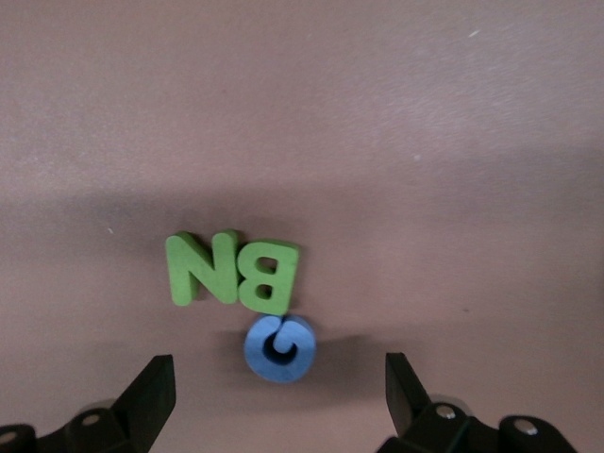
[request] Any idea how wide the green letter located at (274, 302) is? Reply in plain English.
[reply] About 2.3 centimetres across.
[request] I'd like the distance from the camera to the green letter located at (274, 302). Reply in plain English.
[reply] About 15.8 centimetres from the camera.
